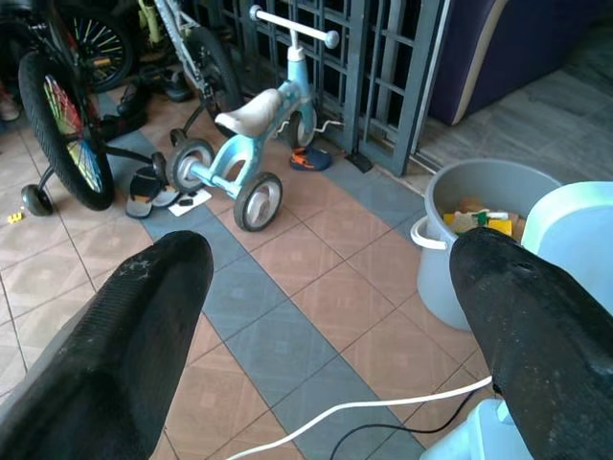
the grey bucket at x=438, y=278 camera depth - 84.4 cm
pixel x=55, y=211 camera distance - 119.0 cm
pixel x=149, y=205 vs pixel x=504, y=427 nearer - pixel x=504, y=427
